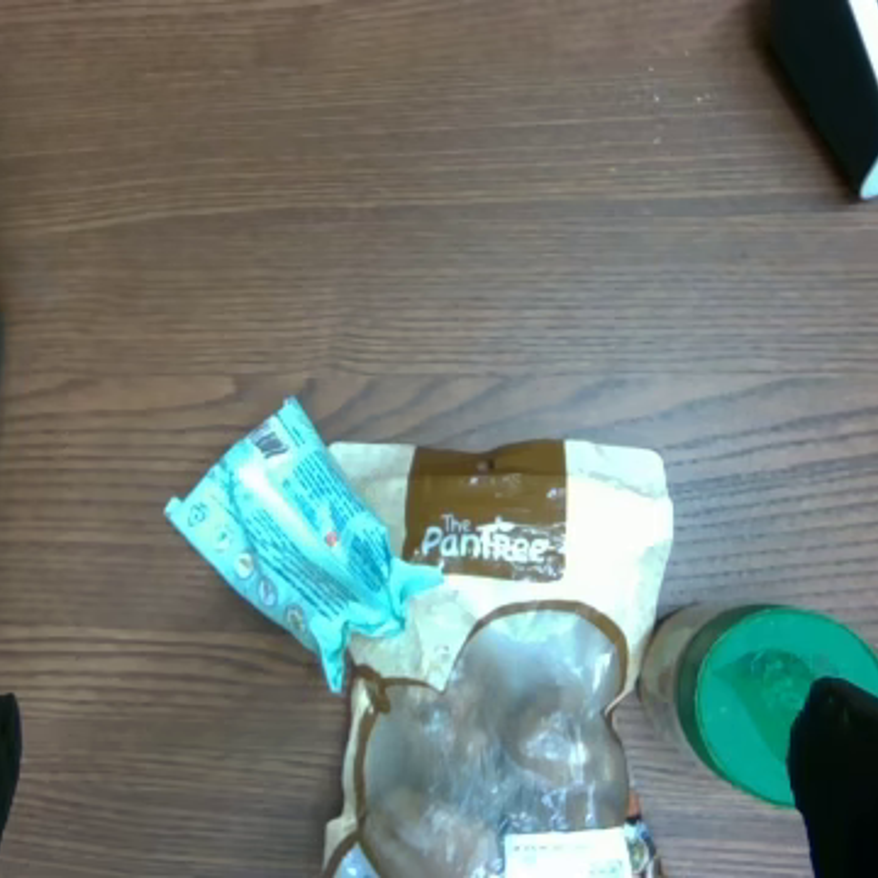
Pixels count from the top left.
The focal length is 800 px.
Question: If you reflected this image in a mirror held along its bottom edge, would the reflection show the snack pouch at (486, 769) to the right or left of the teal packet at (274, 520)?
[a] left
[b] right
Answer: b

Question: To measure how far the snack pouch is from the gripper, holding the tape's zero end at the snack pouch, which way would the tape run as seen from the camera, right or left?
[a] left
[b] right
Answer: a

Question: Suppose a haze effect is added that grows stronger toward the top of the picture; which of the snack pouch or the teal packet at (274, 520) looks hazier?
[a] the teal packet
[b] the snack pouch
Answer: a

